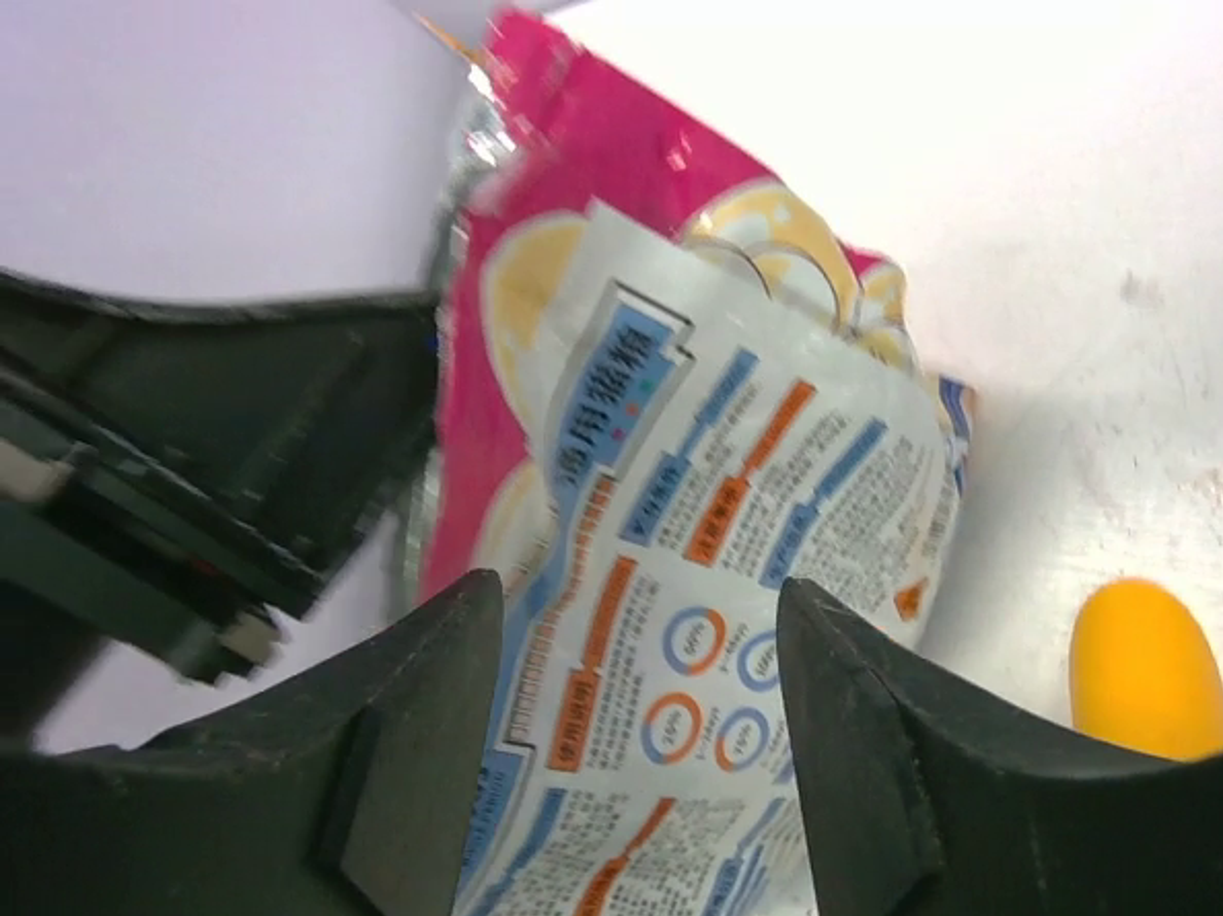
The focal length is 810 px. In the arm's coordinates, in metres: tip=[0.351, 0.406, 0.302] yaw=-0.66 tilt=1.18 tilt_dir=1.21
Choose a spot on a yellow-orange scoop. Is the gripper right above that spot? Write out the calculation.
Yellow-orange scoop: at (1145, 680)
Spot straight below the gripper: (1008, 639)
Error right in the picture ≈ 0.058 m
Error up in the picture ≈ -0.019 m
Picture right, in the arm's axes = (cos(yaw), sin(yaw)) = (cos(-0.66), sin(-0.66)) = (0.790, -0.613)
Picture up, in the arm's axes = (-sin(yaw), cos(yaw)) = (0.613, 0.790)
Move = error right × picture right + error up × picture up = 0.058 × (0.790, -0.613) + (-0.019) × (0.613, 0.790) = (0.034, -0.051) m
New position = tip + move = (0.351, 0.406) + (0.034, -0.051) = (0.385, 0.355) m
Length of the move = √(0.034² + (-0.051)²) = 0.061 m
Lined up (within 0.02 m)? 0.061 ≥ 0.02, so no
